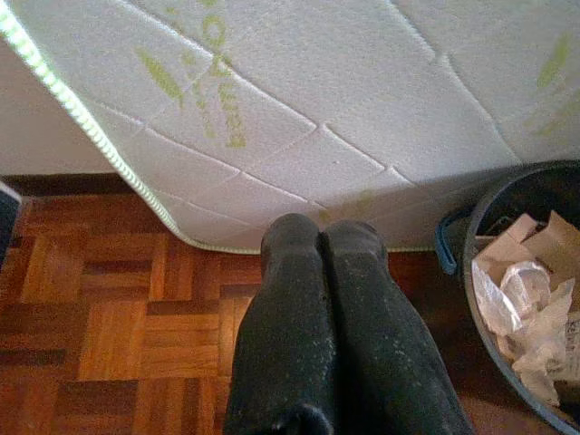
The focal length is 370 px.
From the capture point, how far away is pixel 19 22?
0.229m

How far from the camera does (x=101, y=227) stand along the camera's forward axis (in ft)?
2.346

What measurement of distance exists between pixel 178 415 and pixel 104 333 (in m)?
0.193

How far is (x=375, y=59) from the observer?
0.869ft

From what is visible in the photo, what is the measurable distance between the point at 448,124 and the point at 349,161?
0.336 ft

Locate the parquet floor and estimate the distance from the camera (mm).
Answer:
(118, 307), 657 mm

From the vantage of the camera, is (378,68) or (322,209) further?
(322,209)

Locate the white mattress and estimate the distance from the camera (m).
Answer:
(362, 101), 0.304 m

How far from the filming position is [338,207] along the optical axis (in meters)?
0.490

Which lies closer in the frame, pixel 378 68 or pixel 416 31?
pixel 416 31

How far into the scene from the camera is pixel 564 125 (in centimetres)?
34.4

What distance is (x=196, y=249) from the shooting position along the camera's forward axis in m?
0.692

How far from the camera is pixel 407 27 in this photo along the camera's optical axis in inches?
9.48

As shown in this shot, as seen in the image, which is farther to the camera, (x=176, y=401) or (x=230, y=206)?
(x=176, y=401)

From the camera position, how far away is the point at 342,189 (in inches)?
17.57

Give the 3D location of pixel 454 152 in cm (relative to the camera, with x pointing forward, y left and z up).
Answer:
(37.9, -17.1, 7.1)

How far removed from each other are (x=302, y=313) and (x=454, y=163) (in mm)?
391

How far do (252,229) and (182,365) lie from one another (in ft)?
0.883

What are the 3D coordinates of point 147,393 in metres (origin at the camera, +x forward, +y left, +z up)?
(0.602, 0.236, -0.284)
